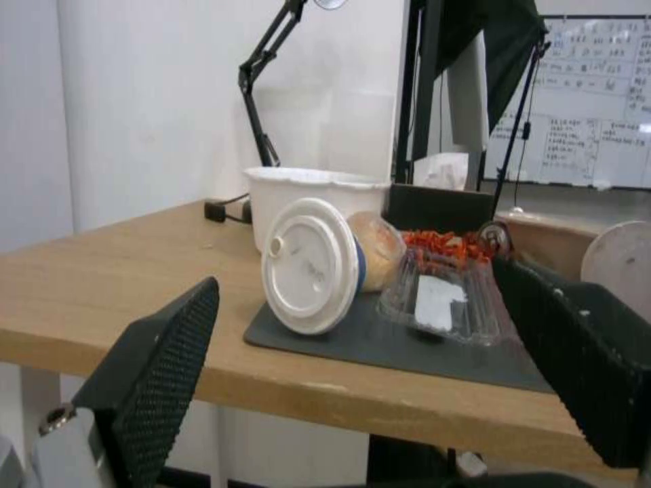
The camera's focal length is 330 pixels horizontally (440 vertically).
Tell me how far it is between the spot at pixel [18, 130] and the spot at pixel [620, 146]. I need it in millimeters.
3251
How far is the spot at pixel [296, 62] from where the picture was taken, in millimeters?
801
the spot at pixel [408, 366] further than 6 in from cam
Yes.
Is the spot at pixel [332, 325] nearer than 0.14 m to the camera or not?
No.
